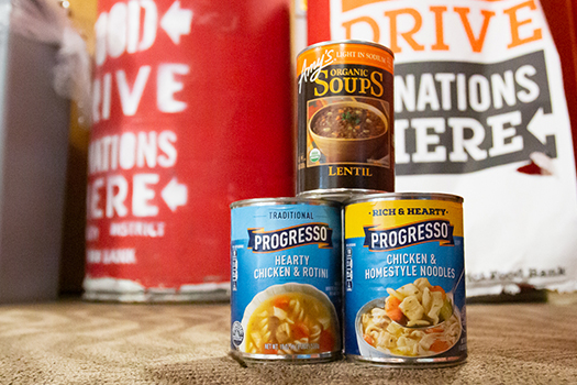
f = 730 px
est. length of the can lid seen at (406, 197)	8.0 cm
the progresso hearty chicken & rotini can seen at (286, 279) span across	7.7 cm
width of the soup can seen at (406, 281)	7.9 cm
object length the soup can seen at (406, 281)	11.9 cm
